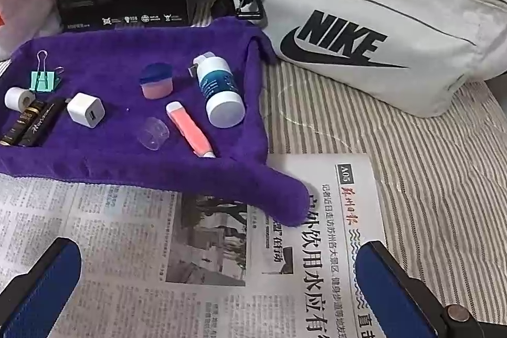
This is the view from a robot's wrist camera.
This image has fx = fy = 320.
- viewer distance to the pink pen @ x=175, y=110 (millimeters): 319
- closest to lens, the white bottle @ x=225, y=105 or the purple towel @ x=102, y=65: white bottle
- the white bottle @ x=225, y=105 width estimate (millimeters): 32
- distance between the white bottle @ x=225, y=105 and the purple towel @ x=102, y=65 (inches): 8
